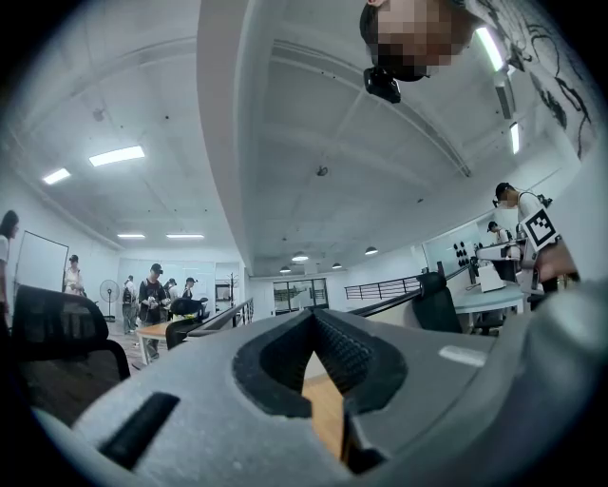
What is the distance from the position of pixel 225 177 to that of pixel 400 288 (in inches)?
266.07

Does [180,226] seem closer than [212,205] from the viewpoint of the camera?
No

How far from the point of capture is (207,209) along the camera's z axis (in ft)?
12.21

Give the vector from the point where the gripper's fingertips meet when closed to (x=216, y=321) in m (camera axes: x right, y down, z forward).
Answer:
(-0.698, 0.548, 0.777)

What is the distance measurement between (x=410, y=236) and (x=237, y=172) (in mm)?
5987

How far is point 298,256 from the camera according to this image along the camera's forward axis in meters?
4.38

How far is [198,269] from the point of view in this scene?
167.67 inches

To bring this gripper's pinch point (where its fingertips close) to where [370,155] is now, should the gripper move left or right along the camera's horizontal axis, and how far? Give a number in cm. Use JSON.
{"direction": "right", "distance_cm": 131.4}

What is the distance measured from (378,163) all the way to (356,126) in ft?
3.66

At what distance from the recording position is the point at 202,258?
175.13 inches

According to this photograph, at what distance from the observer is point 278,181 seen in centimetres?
307.8

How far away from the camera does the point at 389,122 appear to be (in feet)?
6.11

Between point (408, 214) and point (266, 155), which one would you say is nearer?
point (266, 155)

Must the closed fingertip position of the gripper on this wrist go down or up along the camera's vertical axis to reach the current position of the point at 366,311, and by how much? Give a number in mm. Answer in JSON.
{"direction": "down", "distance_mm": 392}

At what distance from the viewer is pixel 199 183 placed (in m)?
2.77

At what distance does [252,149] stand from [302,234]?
12.850 ft

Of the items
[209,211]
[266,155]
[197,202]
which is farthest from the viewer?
[209,211]

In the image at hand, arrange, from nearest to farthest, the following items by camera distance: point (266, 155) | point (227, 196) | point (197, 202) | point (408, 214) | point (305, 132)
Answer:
point (227, 196)
point (305, 132)
point (266, 155)
point (197, 202)
point (408, 214)

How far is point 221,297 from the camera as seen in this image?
4.25 m

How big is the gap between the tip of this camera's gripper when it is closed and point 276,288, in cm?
716.0

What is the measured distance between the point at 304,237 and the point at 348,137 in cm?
432.2

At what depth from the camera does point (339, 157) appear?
263.9cm

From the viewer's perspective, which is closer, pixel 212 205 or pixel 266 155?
pixel 266 155

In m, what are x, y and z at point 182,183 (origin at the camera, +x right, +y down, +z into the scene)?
(-2.950, -1.372, 2.606)

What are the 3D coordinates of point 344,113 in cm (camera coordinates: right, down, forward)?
(57.4, -201.1, 177.8)

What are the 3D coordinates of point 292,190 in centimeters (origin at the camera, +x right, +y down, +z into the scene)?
(-39.4, -126.6, 346.0)

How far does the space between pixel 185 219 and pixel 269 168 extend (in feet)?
11.61
